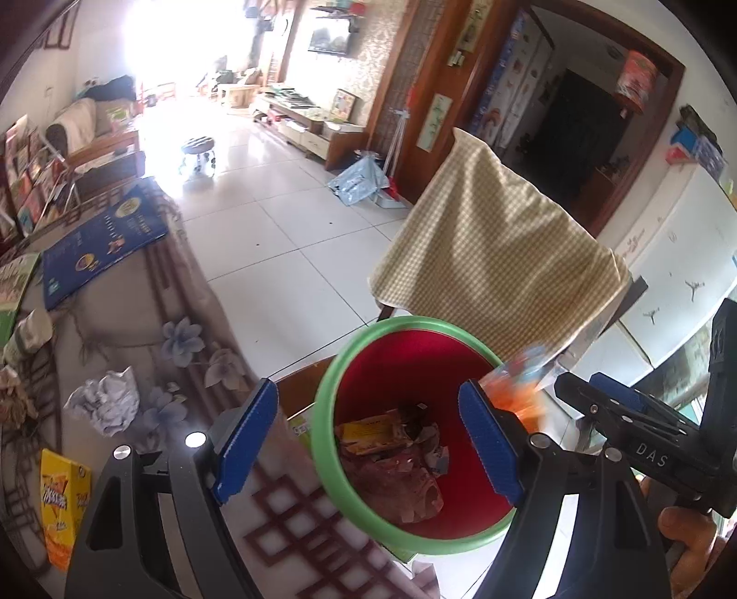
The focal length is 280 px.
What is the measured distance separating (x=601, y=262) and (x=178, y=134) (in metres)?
3.773

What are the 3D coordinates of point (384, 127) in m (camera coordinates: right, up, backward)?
(0.127, 1.526, -2.001)

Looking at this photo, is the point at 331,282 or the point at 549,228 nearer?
the point at 549,228

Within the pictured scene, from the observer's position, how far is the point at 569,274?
0.387 m

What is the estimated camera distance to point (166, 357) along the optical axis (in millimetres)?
252

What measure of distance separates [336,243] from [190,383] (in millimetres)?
1471

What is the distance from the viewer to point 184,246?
36.7cm

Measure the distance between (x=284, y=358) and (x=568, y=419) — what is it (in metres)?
1.580

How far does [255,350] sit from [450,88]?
206.7 centimetres

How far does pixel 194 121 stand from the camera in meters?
2.618

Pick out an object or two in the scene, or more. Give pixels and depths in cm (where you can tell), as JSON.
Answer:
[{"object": "table", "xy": [184, 323], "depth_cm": 28.5}, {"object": "crumpled paper ball", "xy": [106, 406]}, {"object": "blue book", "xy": [102, 244]}, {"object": "yellow snack box", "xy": [62, 507]}]

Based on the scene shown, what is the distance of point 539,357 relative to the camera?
22.1 centimetres

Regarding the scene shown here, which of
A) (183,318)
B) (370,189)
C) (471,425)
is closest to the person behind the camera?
(471,425)

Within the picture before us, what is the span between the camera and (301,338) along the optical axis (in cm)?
117.2

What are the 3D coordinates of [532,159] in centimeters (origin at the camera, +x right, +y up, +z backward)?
(199.9, 185.4, -268.9)

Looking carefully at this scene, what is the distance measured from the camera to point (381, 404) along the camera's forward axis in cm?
39.2

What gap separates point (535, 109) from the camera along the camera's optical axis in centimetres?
210.4

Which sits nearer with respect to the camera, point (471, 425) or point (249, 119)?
point (471, 425)
